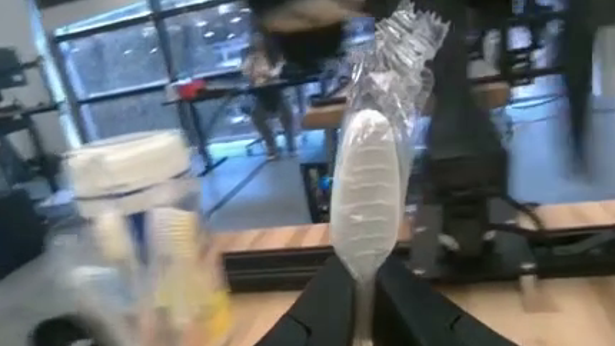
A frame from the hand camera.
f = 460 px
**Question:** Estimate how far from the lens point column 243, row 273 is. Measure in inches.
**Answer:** Estimated at 22.3in.

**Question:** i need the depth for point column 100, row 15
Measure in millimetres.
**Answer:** Somewhere near 4788mm.

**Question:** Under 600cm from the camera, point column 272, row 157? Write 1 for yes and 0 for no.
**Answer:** 1

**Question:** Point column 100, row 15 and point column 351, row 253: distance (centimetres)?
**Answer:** Close to 539.1cm.

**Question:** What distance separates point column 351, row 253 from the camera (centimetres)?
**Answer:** That's 9.6cm.

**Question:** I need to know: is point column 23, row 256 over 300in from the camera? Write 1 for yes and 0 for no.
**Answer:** 0

